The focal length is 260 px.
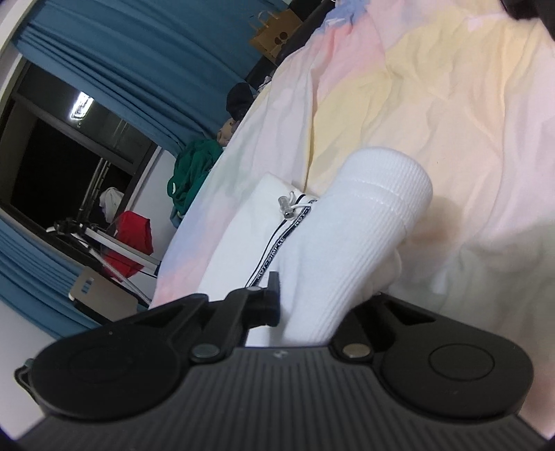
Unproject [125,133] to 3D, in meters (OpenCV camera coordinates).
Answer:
(-1.134, -0.613, 1.538)

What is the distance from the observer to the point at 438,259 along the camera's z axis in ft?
0.457

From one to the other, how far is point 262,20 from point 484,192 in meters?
1.984

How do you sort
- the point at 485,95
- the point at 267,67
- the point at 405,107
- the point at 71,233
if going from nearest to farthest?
the point at 485,95, the point at 405,107, the point at 71,233, the point at 267,67

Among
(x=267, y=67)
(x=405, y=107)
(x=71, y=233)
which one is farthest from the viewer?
(x=267, y=67)

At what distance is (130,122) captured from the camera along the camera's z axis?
1.326 metres

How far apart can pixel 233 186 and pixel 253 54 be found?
151.8 cm

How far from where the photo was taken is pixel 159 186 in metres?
1.611

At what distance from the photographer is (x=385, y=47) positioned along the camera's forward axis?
0.962 ft

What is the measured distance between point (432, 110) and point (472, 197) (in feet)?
0.342

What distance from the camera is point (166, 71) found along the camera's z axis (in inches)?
53.74

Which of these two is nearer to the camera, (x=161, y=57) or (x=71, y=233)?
(x=71, y=233)

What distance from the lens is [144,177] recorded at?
1.567 m

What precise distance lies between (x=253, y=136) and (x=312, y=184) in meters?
0.270

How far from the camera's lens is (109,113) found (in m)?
1.445

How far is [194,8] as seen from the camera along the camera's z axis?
1279mm

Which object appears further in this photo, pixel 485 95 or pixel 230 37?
pixel 230 37

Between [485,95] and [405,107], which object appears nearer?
[485,95]

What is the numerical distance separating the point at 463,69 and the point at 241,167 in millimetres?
409

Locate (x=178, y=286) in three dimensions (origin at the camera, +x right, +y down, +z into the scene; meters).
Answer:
(-0.201, 0.130, 0.456)

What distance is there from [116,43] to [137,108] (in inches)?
21.27

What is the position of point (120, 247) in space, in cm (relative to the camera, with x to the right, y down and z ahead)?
(-77.4, 13.7, 104.9)

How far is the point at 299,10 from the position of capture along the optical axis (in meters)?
1.235
